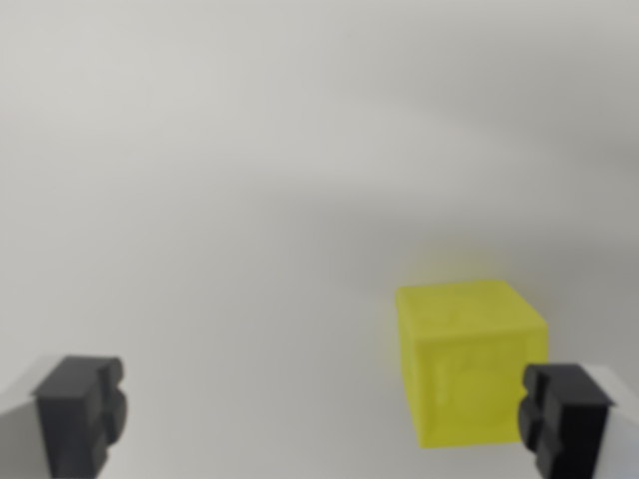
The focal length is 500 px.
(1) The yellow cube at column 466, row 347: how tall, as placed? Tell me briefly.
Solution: It's 4.8 cm tall.
